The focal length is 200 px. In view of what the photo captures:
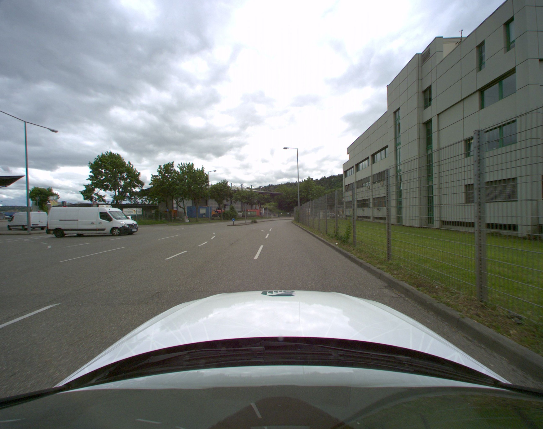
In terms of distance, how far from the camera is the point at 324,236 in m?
11.7

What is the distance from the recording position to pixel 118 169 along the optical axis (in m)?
37.2

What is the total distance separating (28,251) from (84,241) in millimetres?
3339

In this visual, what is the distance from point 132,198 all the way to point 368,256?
46367mm

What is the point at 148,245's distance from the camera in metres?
10.1

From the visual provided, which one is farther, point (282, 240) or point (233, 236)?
point (233, 236)

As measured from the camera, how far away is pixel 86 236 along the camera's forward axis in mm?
16452

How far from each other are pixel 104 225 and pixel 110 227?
1.65 feet

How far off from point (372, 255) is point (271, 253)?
3.54 m

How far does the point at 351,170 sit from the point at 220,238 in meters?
41.7

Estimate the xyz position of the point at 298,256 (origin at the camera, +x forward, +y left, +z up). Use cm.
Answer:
(716, -81, -150)

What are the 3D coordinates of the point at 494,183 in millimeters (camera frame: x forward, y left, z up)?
(15887, -17104, 2278)

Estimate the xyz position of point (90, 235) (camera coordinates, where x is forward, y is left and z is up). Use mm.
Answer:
(17133, 15618, -1845)

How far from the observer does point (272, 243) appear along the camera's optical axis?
33.4ft

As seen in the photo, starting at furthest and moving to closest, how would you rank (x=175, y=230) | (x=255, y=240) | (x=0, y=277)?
(x=175, y=230) → (x=255, y=240) → (x=0, y=277)

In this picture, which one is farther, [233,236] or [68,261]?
[233,236]

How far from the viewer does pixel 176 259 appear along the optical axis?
699cm

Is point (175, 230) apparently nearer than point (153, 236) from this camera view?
No

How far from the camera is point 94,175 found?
3733cm

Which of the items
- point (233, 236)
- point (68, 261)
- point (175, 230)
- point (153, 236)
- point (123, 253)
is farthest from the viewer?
point (175, 230)

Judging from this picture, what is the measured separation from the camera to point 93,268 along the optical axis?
594cm

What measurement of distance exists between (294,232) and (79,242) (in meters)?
14.0

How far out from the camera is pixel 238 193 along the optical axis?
60696 mm
